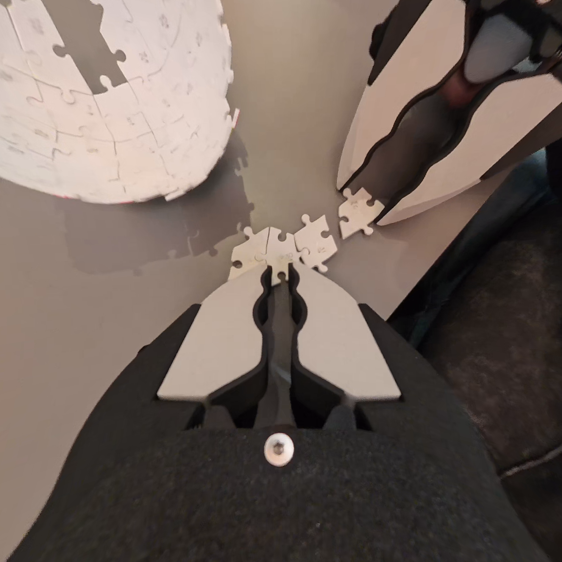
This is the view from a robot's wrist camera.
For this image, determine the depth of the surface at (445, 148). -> 13.2 centimetres
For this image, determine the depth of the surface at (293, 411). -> 14.4 centimetres
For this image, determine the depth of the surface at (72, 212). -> 15.4 centimetres
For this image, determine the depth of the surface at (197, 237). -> 15.7 centimetres
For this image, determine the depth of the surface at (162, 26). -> 13.4 centimetres
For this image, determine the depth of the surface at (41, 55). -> 13.3 centimetres
